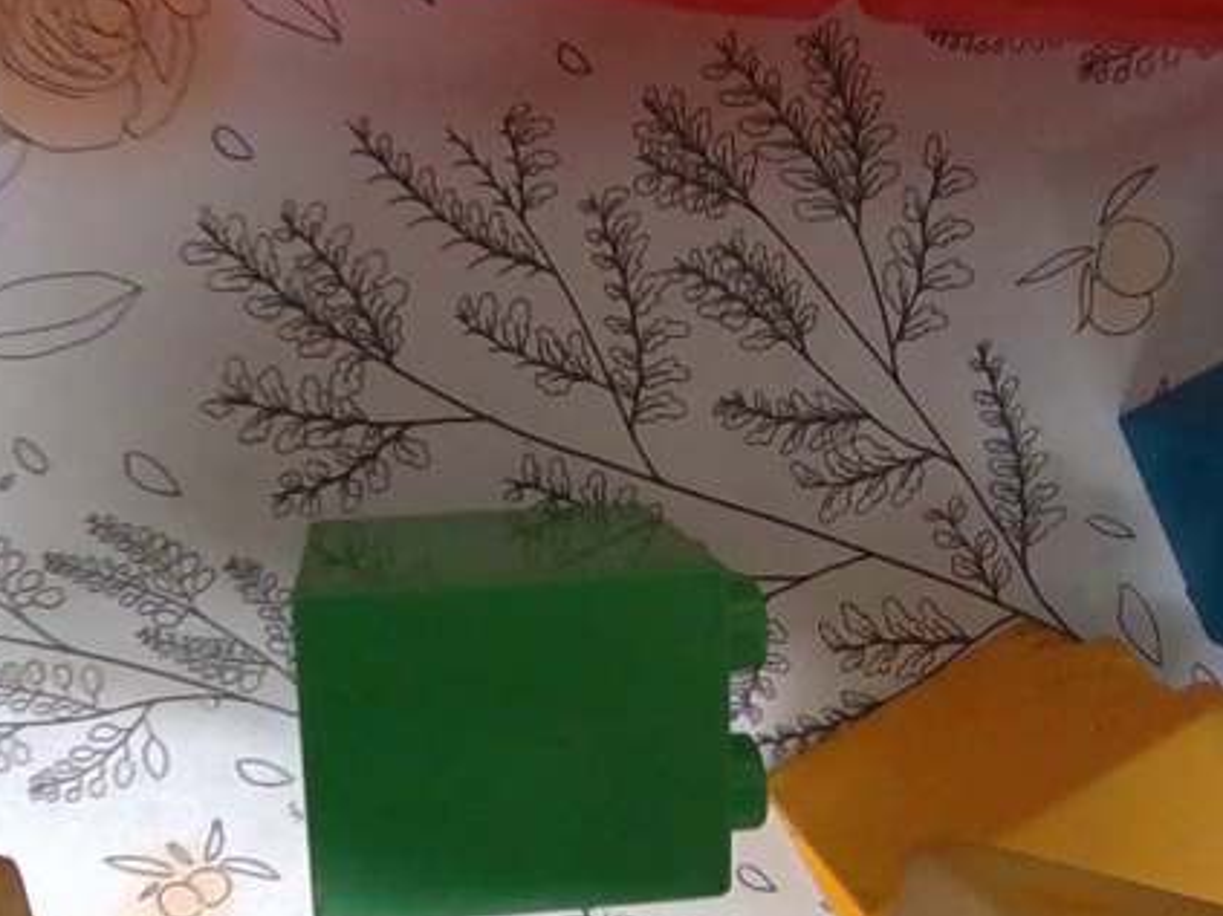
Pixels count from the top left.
Turn the picture a quarter turn clockwise: would the orange lego near <1036, 770> be above or below the green lego near <516, 715>? Below
For an observer opposite the camera and looking at it, does the green lego near <516, 715> appear to the right of the orange lego near <1036, 770>? Yes
